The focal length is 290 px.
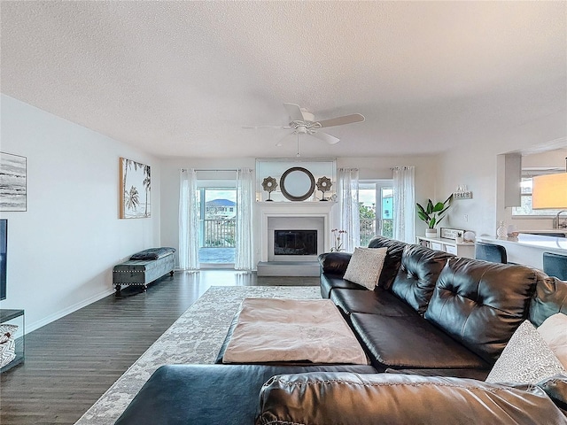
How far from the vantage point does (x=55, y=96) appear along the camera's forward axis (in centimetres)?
291

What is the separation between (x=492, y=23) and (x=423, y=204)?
5008 mm

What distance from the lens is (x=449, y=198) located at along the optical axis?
18.5ft

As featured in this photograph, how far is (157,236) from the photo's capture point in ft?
20.9

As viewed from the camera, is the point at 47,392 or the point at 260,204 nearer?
the point at 47,392

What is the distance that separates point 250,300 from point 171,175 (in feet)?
16.0

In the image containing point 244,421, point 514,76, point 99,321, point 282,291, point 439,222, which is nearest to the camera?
point 244,421

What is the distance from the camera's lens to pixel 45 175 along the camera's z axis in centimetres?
338

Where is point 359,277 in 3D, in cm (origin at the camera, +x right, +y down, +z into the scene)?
(88, 75, 331)

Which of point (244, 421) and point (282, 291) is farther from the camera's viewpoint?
point (282, 291)

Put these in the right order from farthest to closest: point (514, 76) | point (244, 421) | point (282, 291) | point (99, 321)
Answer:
point (282, 291), point (99, 321), point (514, 76), point (244, 421)

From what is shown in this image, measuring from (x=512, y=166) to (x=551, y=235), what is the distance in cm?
180

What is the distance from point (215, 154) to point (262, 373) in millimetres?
5146

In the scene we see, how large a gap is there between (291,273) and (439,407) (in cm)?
539

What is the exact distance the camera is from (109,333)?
3.10 meters

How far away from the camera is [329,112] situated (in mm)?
3385

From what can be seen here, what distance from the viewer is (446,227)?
592cm

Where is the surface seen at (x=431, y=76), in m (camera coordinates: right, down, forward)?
(1.29, -1.18, 2.49)

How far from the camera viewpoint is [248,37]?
1935 mm

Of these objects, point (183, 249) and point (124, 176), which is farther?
point (183, 249)

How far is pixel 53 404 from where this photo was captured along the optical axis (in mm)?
1958

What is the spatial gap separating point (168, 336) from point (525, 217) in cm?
651

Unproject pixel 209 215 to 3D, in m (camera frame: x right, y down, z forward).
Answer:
(-1.79, 0.07, 6.91)
